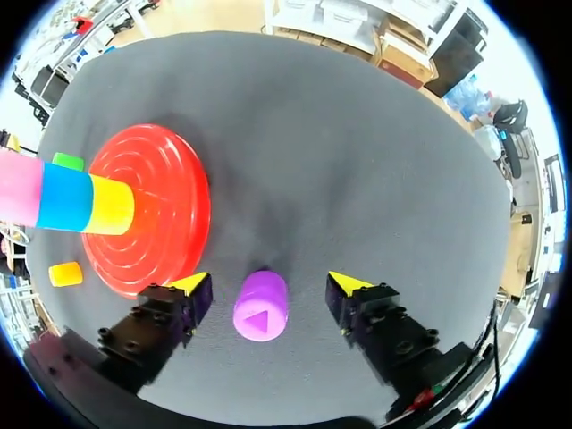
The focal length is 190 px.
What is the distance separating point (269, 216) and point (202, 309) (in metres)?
0.085

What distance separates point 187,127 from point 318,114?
124 millimetres

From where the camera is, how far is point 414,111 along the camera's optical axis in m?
0.154

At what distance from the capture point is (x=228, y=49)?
0.534ft

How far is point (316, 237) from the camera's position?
0.146m

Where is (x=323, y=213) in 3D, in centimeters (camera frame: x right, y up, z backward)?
(3.8, -0.3, -14.7)

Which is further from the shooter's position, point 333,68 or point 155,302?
point 333,68

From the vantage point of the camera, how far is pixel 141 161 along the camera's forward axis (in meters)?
0.127

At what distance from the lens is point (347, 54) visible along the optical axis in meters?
0.161

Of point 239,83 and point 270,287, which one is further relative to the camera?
point 239,83

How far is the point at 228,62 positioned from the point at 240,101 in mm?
68

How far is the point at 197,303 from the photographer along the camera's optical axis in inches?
3.32

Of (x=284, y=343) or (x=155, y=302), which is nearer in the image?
(x=155, y=302)

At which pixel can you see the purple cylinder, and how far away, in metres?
(261, 307), 0.091 metres

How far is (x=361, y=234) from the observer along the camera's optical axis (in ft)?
0.477

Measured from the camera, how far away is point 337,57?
6.30 inches

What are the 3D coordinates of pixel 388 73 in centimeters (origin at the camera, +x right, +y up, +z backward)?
(14.1, 16.9, -15.9)

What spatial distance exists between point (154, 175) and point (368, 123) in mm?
196
